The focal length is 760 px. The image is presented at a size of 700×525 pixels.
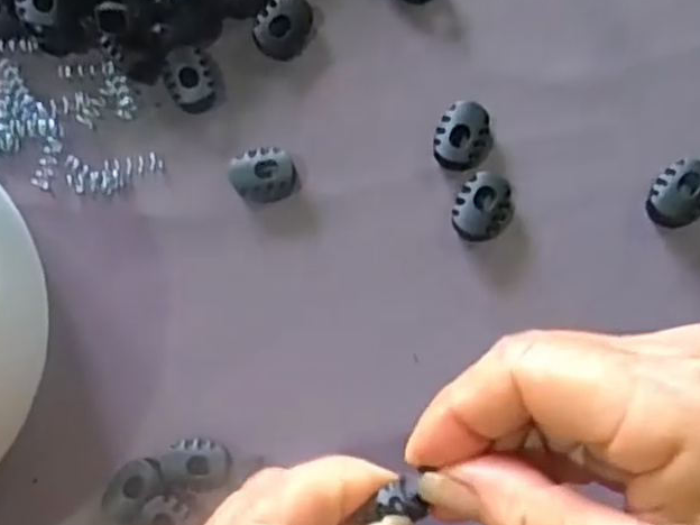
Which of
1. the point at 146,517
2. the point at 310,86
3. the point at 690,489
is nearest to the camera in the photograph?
the point at 690,489

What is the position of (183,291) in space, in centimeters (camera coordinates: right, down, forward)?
(-5.8, 1.0, 26.2)

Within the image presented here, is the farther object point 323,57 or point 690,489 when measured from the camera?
point 323,57

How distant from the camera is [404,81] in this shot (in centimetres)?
26.6

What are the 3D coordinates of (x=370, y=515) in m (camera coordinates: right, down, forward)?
(0.005, 0.066, 0.194)

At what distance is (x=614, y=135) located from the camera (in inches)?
10.11

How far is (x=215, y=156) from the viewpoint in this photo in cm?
27.1

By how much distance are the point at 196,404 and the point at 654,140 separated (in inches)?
6.95

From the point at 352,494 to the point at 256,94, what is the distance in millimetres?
148

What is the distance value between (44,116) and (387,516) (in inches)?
7.28

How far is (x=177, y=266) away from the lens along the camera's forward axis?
0.862 feet

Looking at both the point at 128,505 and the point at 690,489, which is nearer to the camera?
the point at 690,489

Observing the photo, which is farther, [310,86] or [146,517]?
[310,86]

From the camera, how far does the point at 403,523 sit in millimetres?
191

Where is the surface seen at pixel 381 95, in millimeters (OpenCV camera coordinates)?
(11, -57, 265)

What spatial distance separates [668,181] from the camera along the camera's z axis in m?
0.249

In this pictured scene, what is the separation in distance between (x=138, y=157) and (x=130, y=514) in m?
0.123

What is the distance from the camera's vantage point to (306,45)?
272mm

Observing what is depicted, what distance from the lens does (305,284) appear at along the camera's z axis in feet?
0.865

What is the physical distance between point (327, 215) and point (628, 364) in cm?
13.0

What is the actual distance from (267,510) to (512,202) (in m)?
0.136

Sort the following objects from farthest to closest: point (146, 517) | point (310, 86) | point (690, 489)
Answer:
point (310, 86), point (146, 517), point (690, 489)

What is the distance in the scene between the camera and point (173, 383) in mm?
258
